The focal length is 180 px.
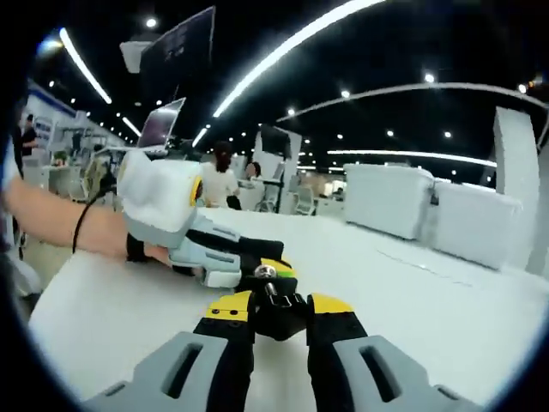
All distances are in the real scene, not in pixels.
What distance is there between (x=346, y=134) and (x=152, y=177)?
5224 millimetres

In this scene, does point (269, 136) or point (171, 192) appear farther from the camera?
point (269, 136)

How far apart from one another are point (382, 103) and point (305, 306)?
4.077 m

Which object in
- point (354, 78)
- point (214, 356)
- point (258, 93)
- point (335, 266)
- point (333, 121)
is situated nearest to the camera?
point (214, 356)

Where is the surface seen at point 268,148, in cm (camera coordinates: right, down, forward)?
(-16.8, -67.9, 202.8)

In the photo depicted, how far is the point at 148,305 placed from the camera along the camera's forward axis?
0.333ft

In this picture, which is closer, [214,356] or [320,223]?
[214,356]

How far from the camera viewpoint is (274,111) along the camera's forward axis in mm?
4156

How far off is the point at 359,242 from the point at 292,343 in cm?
41.5

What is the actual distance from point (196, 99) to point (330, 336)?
4754 millimetres

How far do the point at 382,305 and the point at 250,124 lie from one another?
554.4 centimetres

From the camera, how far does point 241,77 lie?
269.4 centimetres

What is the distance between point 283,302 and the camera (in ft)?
0.331

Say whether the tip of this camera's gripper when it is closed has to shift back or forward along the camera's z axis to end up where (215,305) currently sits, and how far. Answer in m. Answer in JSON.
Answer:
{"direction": "back", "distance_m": 0.046}

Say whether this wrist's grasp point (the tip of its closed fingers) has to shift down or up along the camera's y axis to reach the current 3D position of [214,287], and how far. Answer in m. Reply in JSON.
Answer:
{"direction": "down", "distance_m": 0.025}

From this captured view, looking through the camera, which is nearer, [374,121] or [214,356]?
[214,356]

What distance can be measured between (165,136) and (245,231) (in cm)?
53.2

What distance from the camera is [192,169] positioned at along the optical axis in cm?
14.2

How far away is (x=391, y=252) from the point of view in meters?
0.396

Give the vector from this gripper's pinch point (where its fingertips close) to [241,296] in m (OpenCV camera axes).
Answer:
(-0.035, -0.003, -0.032)

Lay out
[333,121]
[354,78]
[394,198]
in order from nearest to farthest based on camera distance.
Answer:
1. [394,198]
2. [354,78]
3. [333,121]

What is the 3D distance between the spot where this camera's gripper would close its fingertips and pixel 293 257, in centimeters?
16.5

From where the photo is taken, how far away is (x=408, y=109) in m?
2.633

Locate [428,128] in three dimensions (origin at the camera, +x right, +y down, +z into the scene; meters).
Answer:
(3.366, -1.824, 2.859)

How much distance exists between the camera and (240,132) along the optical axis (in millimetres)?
5035

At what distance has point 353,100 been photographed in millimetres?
3142

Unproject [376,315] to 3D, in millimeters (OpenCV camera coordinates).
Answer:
(99, 114, 148)
